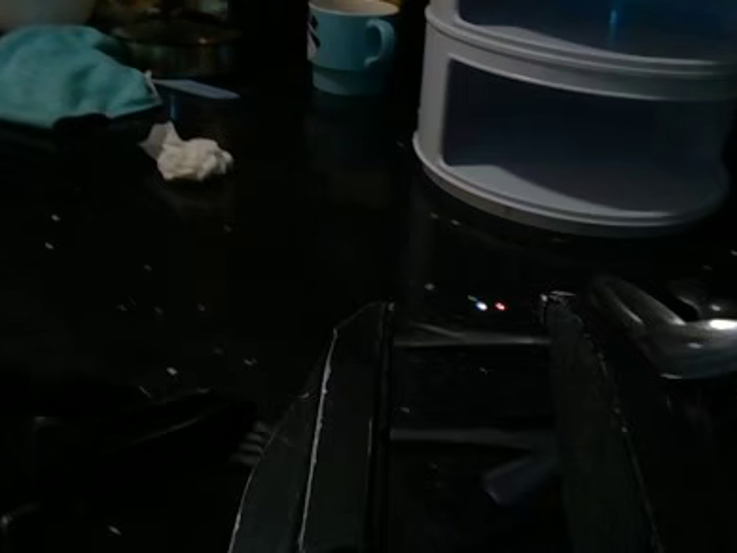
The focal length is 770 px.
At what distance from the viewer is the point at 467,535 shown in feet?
0.879

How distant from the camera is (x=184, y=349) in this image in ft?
1.152

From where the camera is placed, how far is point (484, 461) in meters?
0.297

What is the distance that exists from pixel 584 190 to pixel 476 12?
0.448ft

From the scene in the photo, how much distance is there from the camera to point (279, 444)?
83mm

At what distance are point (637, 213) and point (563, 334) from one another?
1.308 ft

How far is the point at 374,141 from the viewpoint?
23.37 inches

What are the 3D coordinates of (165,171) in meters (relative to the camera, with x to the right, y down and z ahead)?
(-0.134, -0.071, 0.509)

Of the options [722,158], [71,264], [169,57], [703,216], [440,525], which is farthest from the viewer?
[169,57]

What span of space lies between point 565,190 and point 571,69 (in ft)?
0.302

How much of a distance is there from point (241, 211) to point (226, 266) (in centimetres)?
6.9

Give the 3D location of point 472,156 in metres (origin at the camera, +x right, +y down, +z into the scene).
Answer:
(0.073, -0.085, 0.527)

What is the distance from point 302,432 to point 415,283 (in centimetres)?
33.2

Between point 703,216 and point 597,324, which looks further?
point 703,216

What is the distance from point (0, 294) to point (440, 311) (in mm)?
216

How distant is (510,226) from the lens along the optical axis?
0.482 meters

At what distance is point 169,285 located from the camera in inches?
15.71

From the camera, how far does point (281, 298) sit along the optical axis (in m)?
0.393

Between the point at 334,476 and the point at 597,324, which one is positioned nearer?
the point at 334,476

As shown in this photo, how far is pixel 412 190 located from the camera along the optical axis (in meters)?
0.522

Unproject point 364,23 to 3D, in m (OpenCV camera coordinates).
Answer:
(-0.003, -0.221, 0.649)

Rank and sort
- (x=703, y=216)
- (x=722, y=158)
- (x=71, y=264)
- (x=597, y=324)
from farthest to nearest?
(x=722, y=158) > (x=703, y=216) > (x=71, y=264) > (x=597, y=324)

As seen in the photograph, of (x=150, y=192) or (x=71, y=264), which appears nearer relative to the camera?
(x=71, y=264)
